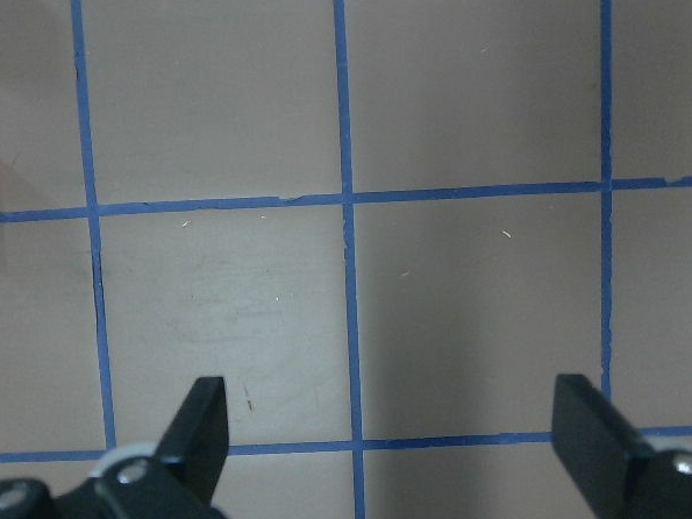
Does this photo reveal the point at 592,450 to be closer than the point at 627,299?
Yes

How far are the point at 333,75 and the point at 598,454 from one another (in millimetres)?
439

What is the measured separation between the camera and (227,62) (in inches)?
19.57

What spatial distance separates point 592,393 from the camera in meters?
0.13

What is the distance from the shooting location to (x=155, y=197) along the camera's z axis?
510 millimetres

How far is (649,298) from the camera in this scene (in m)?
0.51

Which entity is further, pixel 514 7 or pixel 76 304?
pixel 76 304

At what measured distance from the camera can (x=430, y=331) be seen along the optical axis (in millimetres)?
516

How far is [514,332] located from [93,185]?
41.9 centimetres

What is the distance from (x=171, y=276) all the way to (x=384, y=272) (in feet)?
0.66

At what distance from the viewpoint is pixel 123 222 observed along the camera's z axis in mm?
512

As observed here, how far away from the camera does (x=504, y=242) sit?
507 millimetres

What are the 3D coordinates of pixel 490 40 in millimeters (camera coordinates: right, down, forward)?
(131, -199, 491)

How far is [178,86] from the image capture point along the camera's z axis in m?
0.50

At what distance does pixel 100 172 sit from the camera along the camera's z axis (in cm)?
50.8

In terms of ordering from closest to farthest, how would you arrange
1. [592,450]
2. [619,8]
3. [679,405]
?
[592,450] < [619,8] < [679,405]

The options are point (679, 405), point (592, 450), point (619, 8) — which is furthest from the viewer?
point (679, 405)

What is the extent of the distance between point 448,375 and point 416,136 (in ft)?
0.74

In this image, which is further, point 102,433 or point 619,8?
point 102,433

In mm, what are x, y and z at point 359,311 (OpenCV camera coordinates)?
(13, 49, 516)

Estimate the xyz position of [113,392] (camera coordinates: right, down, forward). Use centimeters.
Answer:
(-22.5, 12.9, 52.8)

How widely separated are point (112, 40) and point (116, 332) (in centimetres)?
27.2

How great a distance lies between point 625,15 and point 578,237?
205 millimetres
